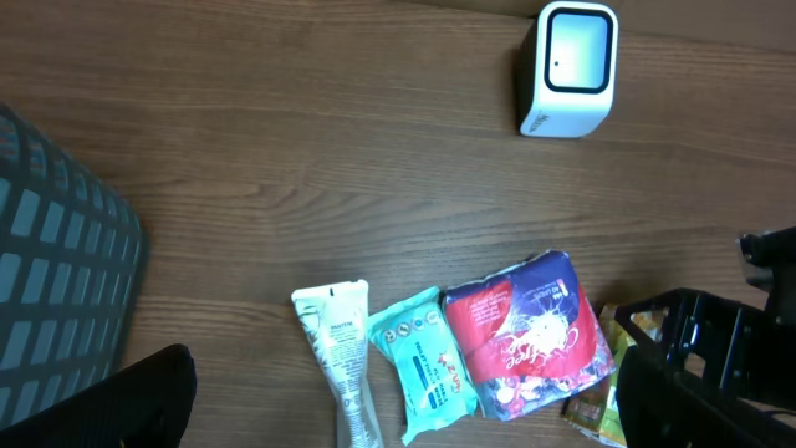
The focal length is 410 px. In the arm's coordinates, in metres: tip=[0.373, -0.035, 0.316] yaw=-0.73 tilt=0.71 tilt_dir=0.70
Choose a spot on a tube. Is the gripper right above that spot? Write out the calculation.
Tube: at (332, 304)
Going straight down, the gripper lands at: (358, 336)
Error right in the image ≈ -0.025 m
Error up in the image ≈ 0.028 m
Image right, in the arm's axes = (cos(yaw), sin(yaw)) = (cos(-0.73), sin(-0.73)) = (0.745, -0.667)
Image up, in the arm's axes = (-sin(yaw), cos(yaw)) = (0.667, 0.745)
Move = error right * image right + error up * image up = -0.025 * (0.745, -0.667) + 0.028 * (0.667, 0.745) = (0.000, 0.038) m
Goal = tip + move = (0.373, -0.035) + (0.000, 0.038) = (0.373, 0.003) m
Distance to move = sqrt(0.000^2 + 0.038^2) = 0.038 m
Lined up (within 0.02 m)? 0.038 >= 0.02, so no
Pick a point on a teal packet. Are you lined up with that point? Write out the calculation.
Teal packet: at (411, 334)
Going straight down, the gripper lands at: (358, 336)
Error right in the image ≈ 0.050 m
Error up in the image ≈ 0.002 m
Image right, in the arm's axes = (cos(yaw), sin(yaw)) = (cos(-0.73), sin(-0.73)) = (0.745, -0.667)
Image up, in the arm's axes = (-sin(yaw), cos(yaw)) = (0.667, 0.745)
Move = error right * image right + error up * image up = 0.050 * (0.745, -0.667) + 0.002 * (0.667, 0.745) = (0.039, -0.032) m
Goal = tip + move = (0.373, -0.035) + (0.039, -0.032) = (0.412, -0.067) m
Distance to move = sqrt(0.039^2 + (-0.032)^2) = 0.050 m
Lined up (within 0.02 m)? 0.050 >= 0.02, so no
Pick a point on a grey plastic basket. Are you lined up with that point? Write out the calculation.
Grey plastic basket: at (72, 242)
Going straight down, the gripper lands at: (358, 336)
Error right in the image ≈ -0.203 m
Error up in the image ≈ 0.062 m
Image right, in the arm's axes = (cos(yaw), sin(yaw)) = (cos(-0.73), sin(-0.73)) = (0.745, -0.667)
Image up, in the arm's axes = (-sin(yaw), cos(yaw)) = (0.667, 0.745)
Move = error right * image right + error up * image up = -0.203 * (0.745, -0.667) + 0.062 * (0.667, 0.745) = (-0.110, 0.182) m
Goal = tip + move = (0.373, -0.035) + (-0.110, 0.182) = (0.263, 0.147) m
Distance to move = sqrt((-0.110)^2 + 0.182^2) = 0.213 m
Lined up (within 0.02 m)? 0.213 >= 0.02, so no
